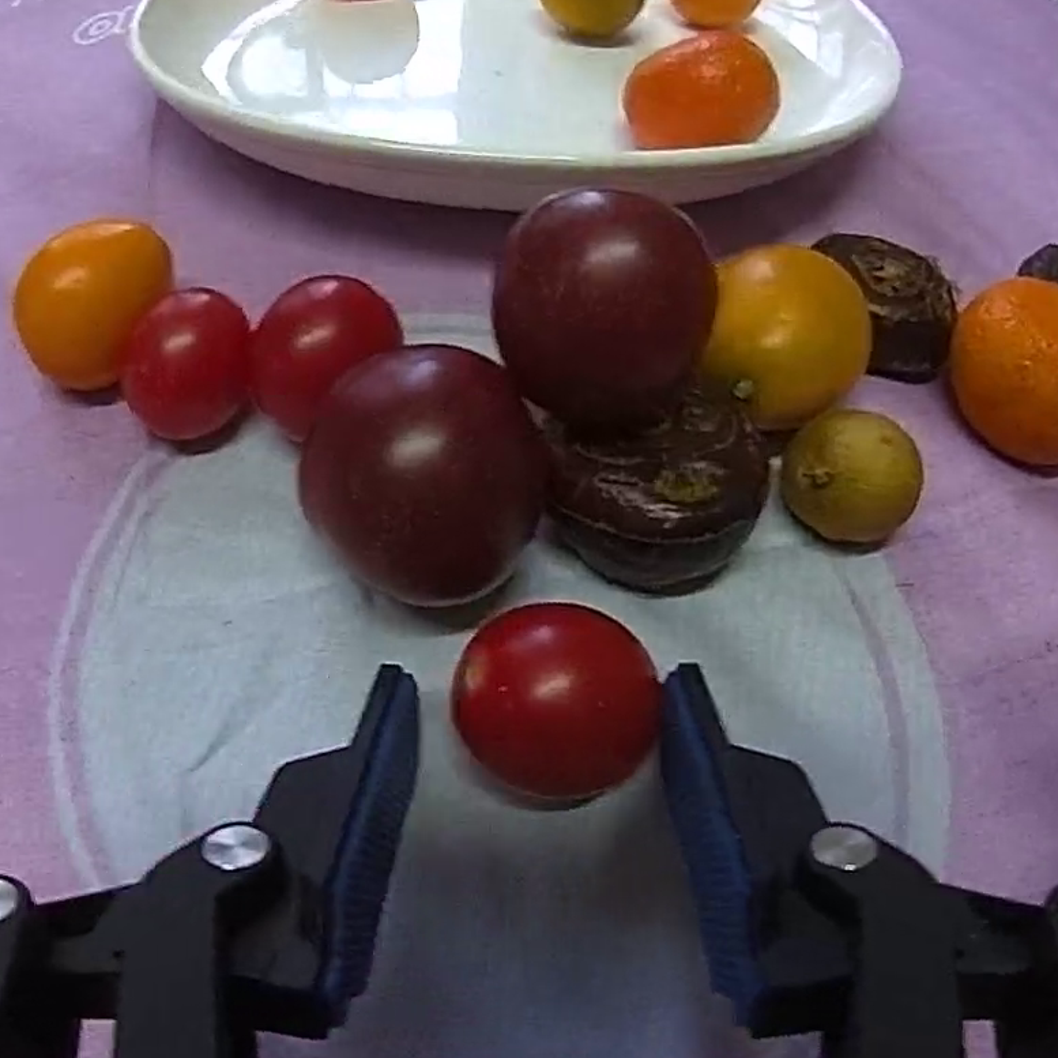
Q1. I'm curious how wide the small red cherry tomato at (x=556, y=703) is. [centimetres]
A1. 2.9

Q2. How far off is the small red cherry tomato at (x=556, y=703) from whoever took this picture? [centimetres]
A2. 10.8

